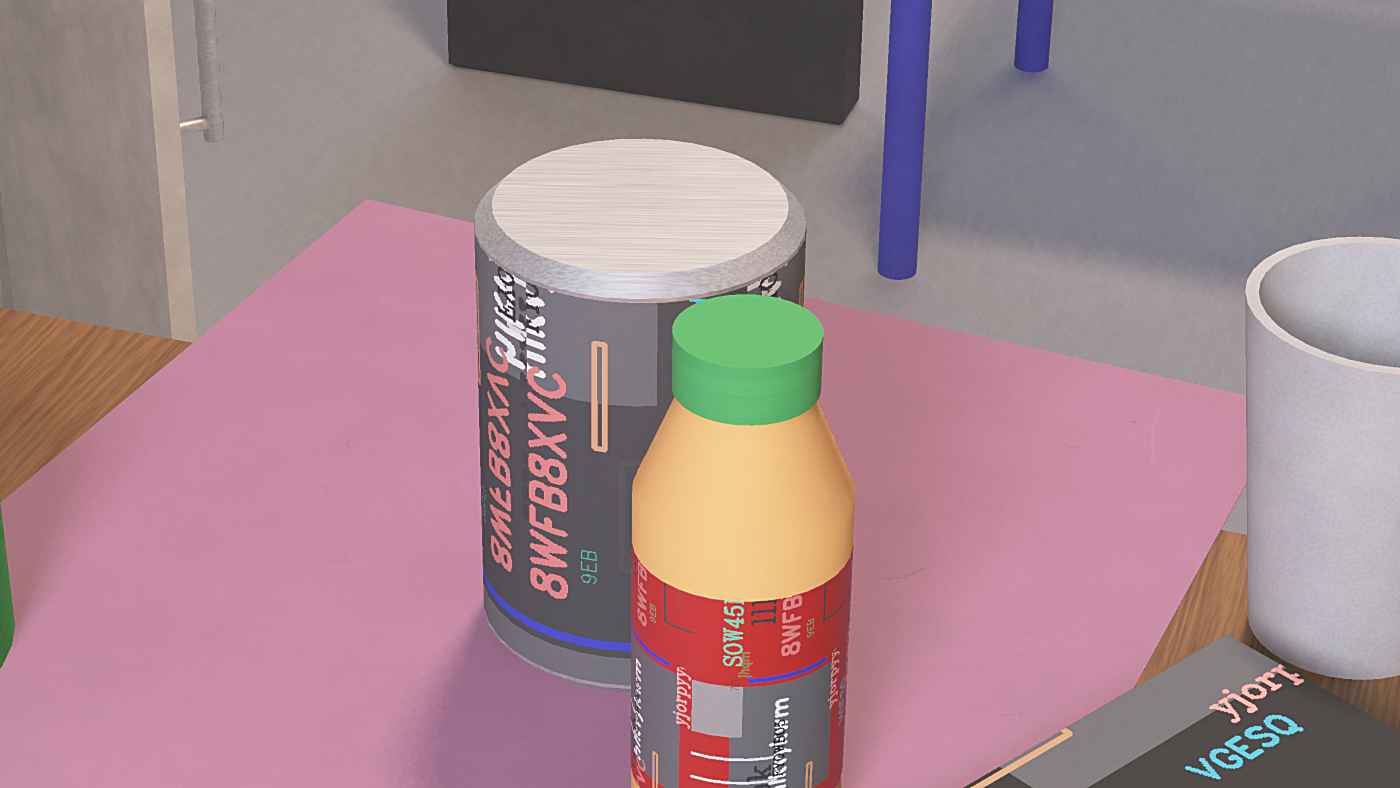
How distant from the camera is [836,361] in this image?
840mm

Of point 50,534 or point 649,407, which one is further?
point 50,534

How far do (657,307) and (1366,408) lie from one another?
0.518 ft

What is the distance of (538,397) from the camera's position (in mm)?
669

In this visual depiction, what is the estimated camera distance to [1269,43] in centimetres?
252.7

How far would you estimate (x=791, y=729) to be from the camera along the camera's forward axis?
2.065 feet

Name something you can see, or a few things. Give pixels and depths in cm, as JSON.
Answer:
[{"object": "bottle", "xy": [741, 560], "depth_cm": 60.5}]

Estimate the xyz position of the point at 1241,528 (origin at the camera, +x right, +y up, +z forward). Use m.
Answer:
(0.335, -0.083, 1.889)

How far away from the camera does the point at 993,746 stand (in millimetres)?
690

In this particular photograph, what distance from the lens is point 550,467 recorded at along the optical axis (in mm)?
676

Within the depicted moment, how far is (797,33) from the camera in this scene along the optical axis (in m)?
2.348

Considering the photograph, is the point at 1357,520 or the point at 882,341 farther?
the point at 882,341

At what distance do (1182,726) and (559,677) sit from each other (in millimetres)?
145

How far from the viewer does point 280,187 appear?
2.272 metres

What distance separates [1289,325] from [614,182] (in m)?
0.164

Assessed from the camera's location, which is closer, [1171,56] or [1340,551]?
[1340,551]

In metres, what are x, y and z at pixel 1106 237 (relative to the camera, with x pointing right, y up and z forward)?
(0.296, 0.114, 2.223)

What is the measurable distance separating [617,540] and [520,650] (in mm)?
46
